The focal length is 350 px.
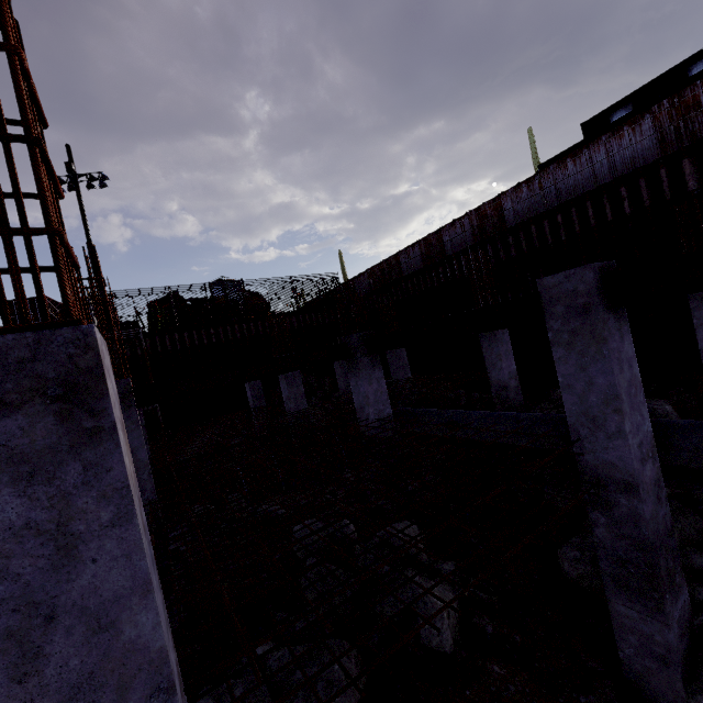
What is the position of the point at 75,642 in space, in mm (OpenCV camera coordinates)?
(-1069, 1124, 1360)

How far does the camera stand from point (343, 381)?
1920 cm

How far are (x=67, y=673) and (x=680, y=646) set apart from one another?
5.71 m

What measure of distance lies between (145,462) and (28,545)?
16.6 feet

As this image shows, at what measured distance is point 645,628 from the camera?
13.2ft

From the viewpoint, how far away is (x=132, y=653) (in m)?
1.45

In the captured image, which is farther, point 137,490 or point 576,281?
point 576,281

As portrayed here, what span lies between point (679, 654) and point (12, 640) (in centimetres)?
590

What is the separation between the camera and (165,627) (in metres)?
1.65

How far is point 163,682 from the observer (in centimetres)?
149

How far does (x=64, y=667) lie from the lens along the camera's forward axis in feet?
4.38

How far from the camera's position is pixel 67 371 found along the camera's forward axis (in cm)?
144

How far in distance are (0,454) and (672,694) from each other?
6.50 m

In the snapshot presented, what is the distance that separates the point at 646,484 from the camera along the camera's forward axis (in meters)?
3.88

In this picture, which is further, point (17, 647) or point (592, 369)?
point (592, 369)

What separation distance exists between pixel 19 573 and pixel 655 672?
20.1 feet

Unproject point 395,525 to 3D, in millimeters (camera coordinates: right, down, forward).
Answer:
(836, 3274, 6609)

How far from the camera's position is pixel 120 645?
143 centimetres

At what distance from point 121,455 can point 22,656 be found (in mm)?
737

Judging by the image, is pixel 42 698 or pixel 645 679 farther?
pixel 645 679

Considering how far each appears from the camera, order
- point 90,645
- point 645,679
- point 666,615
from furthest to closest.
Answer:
point 645,679 → point 666,615 → point 90,645

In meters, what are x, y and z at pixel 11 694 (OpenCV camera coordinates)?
(-1.22, 1.23, 1.26)

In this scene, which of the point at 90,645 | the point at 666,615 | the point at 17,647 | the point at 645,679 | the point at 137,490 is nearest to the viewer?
the point at 17,647
